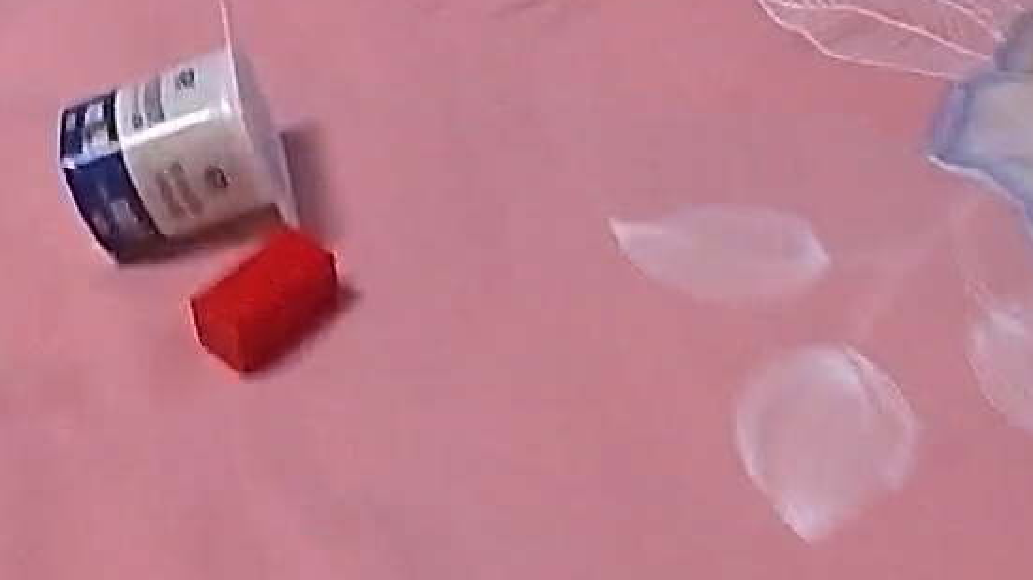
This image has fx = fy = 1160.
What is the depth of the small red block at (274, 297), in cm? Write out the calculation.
Actual span: about 4.6 cm
Opposite edges: (208, 351), (333, 251)
Span in the image = sqrt((333 - 208)^2 + (351 - 251)^2) = 160 px
Depth = focal length * actual span / span in the image = 1160 * 4.6 / 160 = 33.4 cm
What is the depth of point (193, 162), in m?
0.32
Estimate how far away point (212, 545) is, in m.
0.28
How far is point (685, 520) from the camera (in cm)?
26.8
